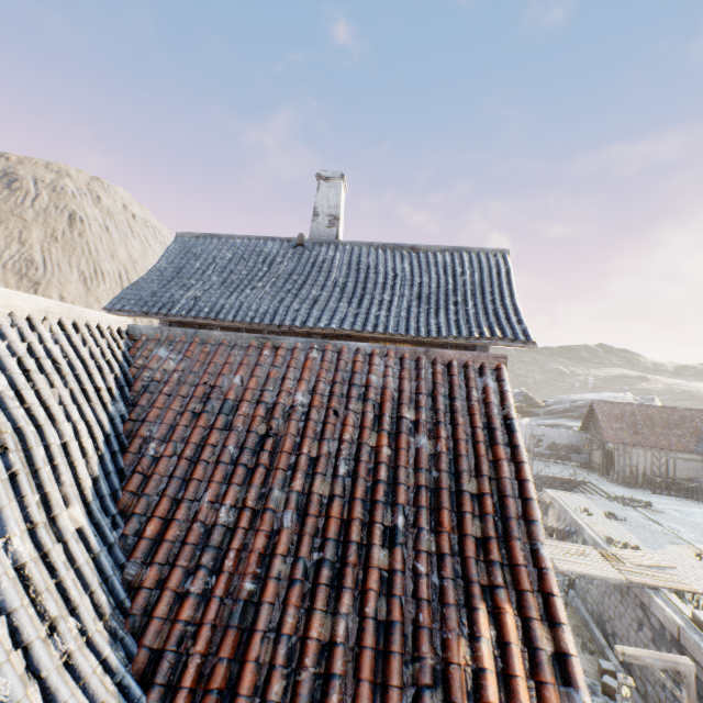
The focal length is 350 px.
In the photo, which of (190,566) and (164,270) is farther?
(164,270)

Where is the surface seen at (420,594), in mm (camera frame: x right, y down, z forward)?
(576, 2041, 2949)

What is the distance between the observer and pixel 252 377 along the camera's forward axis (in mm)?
4621

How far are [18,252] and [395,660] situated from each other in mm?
73462

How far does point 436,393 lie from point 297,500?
6.83 ft

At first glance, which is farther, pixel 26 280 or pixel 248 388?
pixel 26 280

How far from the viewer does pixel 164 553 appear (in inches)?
126

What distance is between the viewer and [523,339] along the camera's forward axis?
7660mm

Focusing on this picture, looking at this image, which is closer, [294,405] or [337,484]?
[337,484]

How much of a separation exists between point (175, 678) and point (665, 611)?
1385cm

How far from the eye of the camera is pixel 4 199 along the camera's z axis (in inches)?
2389

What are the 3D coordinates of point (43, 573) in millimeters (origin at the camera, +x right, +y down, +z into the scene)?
(-2256, 1629, 2574)

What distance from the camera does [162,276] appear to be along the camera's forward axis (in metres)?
9.59

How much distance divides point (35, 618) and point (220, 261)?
30.0ft

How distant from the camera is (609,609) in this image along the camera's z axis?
13297 mm

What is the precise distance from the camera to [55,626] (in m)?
2.39

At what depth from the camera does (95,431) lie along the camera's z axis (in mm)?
3689

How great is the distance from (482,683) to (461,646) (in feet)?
0.78

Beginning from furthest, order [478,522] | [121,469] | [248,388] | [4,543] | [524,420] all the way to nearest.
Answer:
[524,420]
[248,388]
[121,469]
[478,522]
[4,543]

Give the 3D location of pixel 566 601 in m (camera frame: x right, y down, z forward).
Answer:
(9.02, 10.49, 14.76)

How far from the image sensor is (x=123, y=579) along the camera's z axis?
120 inches

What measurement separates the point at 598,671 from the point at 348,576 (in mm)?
15223

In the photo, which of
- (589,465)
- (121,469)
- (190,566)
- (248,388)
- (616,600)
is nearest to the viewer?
(190,566)
